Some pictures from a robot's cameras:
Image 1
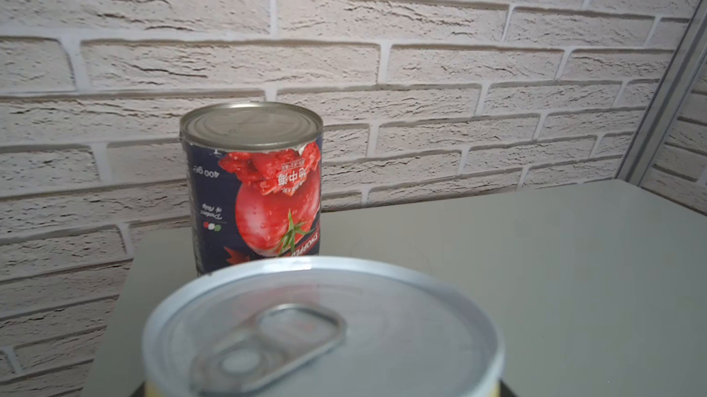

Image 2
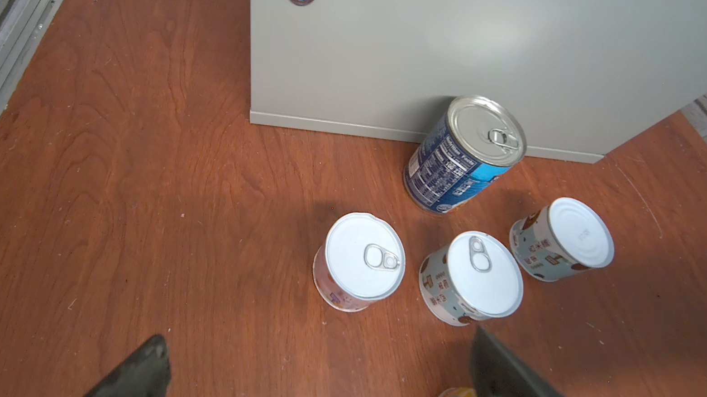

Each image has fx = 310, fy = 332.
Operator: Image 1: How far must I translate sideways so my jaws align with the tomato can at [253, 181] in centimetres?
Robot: left by 3 centimetres
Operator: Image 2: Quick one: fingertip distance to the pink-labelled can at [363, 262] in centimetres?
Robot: 18 centimetres
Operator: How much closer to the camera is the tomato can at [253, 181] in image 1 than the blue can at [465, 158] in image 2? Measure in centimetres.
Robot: 16 centimetres
